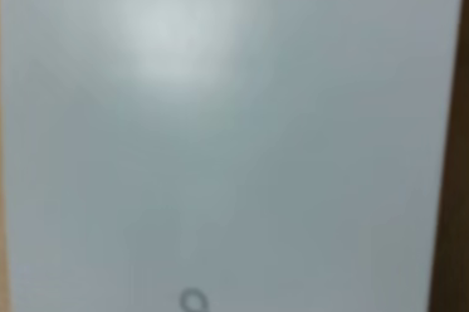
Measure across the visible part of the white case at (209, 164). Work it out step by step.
Physical size: about 5.8 cm
Edges: (4, 164), (441, 164)
Size in the image = 441 - 4 = 437 px
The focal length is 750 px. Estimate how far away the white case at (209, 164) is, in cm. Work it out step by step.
Depth = focal length * physical size / size in the image = 750 * 5.8 / 437 = 10.0 cm
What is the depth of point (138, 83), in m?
0.098
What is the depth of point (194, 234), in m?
0.101
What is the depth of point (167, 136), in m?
0.099
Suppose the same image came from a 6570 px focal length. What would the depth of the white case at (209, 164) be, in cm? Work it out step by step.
Depth = focal length * physical size / size in the image = 6570 * 5.8 / 437 = 87.2 cm
